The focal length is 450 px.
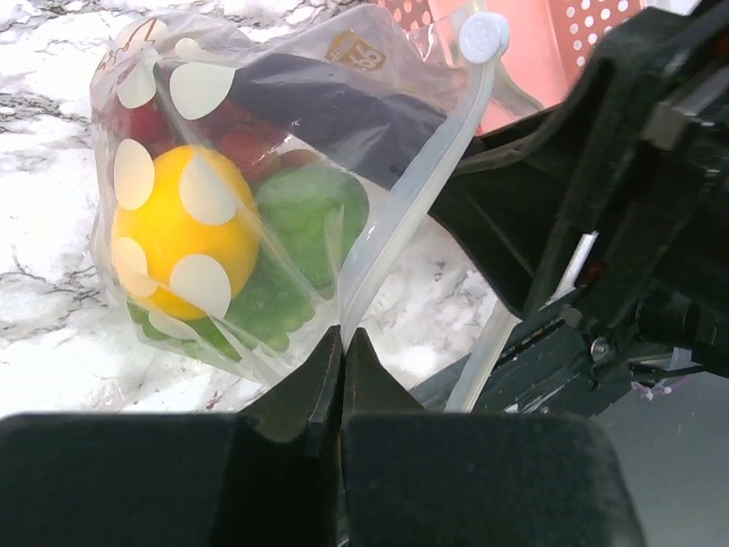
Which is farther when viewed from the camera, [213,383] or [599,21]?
[599,21]

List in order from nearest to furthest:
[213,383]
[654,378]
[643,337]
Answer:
[213,383] < [643,337] < [654,378]

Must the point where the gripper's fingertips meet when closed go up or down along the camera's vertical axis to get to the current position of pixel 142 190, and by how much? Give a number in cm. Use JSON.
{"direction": "up", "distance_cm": 5.6}

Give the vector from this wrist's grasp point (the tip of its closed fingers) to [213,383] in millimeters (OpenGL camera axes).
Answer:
(-108, -58, -180)

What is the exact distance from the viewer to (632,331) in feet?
1.70

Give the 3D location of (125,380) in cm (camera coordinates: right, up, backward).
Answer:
(-16.6, -6.9, -30.3)

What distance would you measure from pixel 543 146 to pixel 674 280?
5.3cm

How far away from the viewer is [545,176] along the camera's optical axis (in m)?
0.14

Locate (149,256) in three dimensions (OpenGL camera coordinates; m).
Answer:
(-0.092, 0.009, -0.186)

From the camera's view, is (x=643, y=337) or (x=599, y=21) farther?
(x=643, y=337)

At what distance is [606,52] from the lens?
92 mm

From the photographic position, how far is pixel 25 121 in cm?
26.6

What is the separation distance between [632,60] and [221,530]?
10.6 cm

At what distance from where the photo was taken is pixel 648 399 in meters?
0.56

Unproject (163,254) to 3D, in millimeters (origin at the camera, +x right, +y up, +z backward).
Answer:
(-85, 10, -185)

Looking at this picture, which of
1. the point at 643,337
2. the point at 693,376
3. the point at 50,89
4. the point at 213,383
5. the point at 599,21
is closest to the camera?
the point at 50,89

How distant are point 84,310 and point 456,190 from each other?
25.2cm

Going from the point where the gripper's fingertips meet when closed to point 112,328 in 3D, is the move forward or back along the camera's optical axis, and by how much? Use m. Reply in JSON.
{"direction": "forward", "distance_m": 0.147}

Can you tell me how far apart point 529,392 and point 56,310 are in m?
0.43

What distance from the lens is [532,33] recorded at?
16.55 inches

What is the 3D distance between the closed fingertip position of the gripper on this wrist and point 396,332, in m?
0.25

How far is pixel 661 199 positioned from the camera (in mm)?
105

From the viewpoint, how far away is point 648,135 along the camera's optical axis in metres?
0.09

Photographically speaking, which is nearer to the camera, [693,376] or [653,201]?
[653,201]

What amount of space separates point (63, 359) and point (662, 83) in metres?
0.34

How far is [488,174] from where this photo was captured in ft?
0.52

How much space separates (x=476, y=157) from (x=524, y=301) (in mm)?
55
